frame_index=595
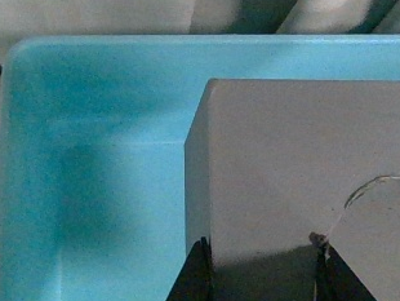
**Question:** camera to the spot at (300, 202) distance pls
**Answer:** 9.7 centimetres

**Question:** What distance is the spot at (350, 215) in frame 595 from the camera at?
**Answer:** 11.0 centimetres

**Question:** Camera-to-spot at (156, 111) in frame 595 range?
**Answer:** 28.8 centimetres

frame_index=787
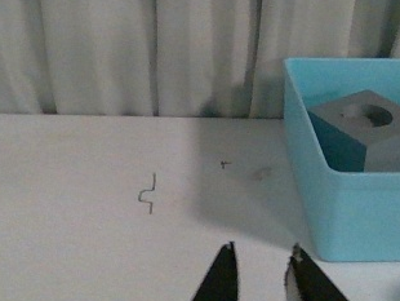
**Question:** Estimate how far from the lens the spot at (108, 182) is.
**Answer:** 56.3 centimetres

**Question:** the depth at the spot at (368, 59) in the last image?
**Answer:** 60.1 centimetres

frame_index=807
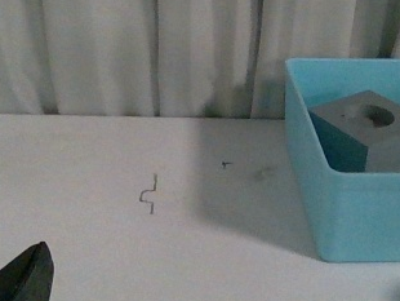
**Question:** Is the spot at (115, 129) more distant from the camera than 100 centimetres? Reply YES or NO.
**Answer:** NO

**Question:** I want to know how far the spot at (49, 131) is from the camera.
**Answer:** 65.4 centimetres

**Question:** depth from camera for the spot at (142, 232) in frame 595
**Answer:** 29.9 centimetres

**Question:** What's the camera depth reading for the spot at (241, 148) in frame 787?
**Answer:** 62.5 centimetres

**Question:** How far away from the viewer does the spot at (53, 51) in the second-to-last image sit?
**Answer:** 61.9 centimetres

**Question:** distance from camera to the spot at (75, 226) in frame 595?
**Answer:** 29.5 centimetres

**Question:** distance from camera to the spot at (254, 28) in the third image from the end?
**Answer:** 29.6 centimetres

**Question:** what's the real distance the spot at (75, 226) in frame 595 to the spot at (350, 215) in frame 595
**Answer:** 21.4 centimetres

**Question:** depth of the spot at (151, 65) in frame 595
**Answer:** 24.6 centimetres

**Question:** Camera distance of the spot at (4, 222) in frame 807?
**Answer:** 51.0 centimetres

